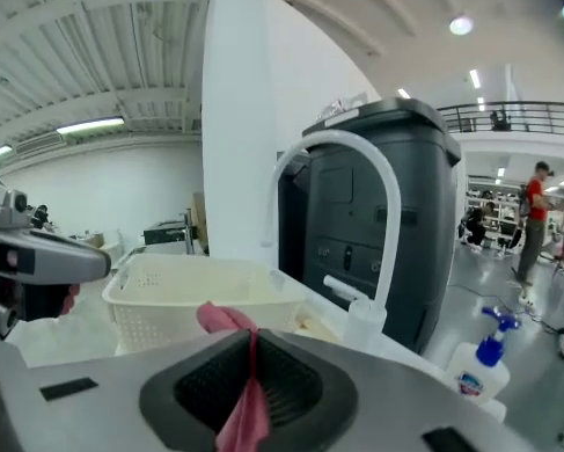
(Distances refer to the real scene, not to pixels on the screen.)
* **the spot at <372, 304> to the spot at <342, 101> dist:** 0.71 m
* **depth reading for the spot at <166, 173>:** 3.23 m
* **closer: the spot at <372, 304> or the spot at <101, 319>:** the spot at <372, 304>
* **the spot at <361, 95> depth:** 1.60 m
* **camera proximity the spot at <280, 298> vs the spot at <342, 101>:** the spot at <280, 298>
* **the spot at <140, 282> depth value:** 0.33 m
